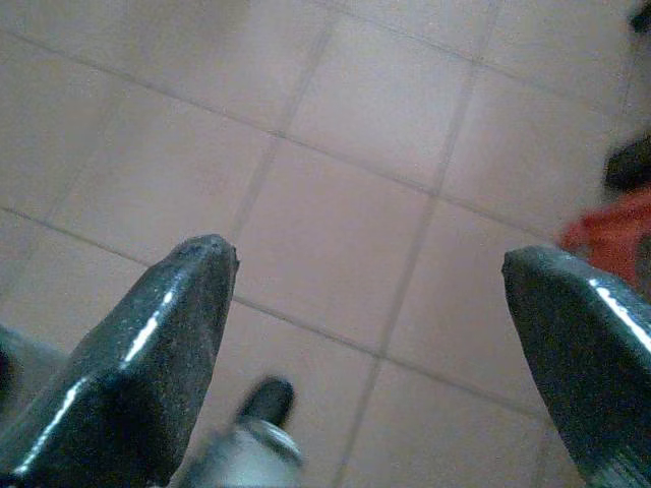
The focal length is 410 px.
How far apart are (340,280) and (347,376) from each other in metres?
0.156

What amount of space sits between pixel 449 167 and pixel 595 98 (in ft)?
1.237

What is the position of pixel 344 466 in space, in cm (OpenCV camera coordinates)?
(2.6, 34.7, 62.9)

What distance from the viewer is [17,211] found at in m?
0.666

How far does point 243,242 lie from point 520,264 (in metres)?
0.631

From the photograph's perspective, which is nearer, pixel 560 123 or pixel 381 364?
pixel 381 364

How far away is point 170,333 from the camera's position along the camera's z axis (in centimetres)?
6.6

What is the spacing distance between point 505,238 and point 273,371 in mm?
479

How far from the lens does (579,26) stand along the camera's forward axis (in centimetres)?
89.1

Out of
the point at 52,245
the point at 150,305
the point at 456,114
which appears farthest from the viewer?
the point at 456,114

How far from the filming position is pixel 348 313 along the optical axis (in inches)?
27.02

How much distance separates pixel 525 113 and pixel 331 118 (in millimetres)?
399

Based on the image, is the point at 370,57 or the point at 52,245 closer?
the point at 52,245

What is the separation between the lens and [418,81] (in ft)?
2.657

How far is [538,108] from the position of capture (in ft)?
2.759

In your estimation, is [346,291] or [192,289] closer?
[192,289]

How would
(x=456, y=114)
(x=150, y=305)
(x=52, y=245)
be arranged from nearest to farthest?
(x=150, y=305) < (x=52, y=245) < (x=456, y=114)

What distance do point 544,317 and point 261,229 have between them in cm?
64.3

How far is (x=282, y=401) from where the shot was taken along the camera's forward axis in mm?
603

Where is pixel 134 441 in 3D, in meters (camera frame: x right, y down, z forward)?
(-0.029, 0.030, 0.061)

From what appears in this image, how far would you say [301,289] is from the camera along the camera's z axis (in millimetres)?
687

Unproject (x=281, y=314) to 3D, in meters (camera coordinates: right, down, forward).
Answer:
(-0.074, 0.124, 0.672)

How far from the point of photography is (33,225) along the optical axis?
0.664 metres
